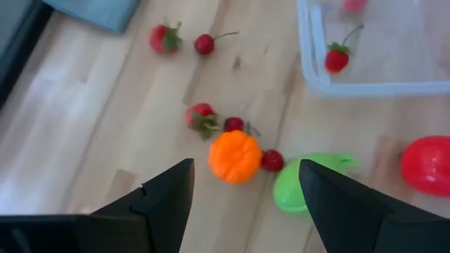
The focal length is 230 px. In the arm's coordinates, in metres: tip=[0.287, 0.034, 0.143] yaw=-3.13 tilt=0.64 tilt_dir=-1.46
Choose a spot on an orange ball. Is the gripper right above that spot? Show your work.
Orange ball: at (235, 156)
Spot straight below the gripper: (247, 183)
Error right in the image ≈ -0.011 m
Error up in the image ≈ 0.023 m
Image right, in the arm's axes = (cos(yaw), sin(yaw)) = (cos(-3.13), sin(-3.13)) = (-1.000, -0.012)
Image up, in the arm's axes = (-sin(yaw), cos(yaw)) = (0.012, -1.000)
Move = error right × image right + error up × image up = -0.011 × (-1.000, -0.012) + 0.023 × (0.012, -1.000) = (0.011, -0.023) m
Target = tip + move = (0.287, 0.034) + (0.011, -0.023) = (0.298, 0.011) m
Length of the move = √(0.011² + (-0.023)²) = 0.025 m
Lined up (within 0.02 m)? 0.025 ≥ 0.02, so no
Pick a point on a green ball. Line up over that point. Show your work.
Green ball: at (289, 187)
Spot straight below the gripper: (247, 183)
Error right in the image ≈ 0.038 m
Error up in the image ≈ -0.006 m
Image right, in the arm's axes = (cos(yaw), sin(yaw)) = (cos(-3.13), sin(-3.13)) = (-1.000, -0.012)
Image up, in the arm's axes = (-sin(yaw), cos(yaw)) = (0.012, -1.000)
Move = error right × image right + error up × image up = 0.038 × (-1.000, -0.012) + (-0.006) × (0.012, -1.000) = (-0.038, 0.006) m
Target = tip + move = (0.287, 0.034) + (-0.038, 0.006) = (0.249, 0.040) m
Length of the move = √((-0.038)² + 0.006²) = 0.038 m
Lined up already (within 0.02 m)? 0.038 ≥ 0.02, so no
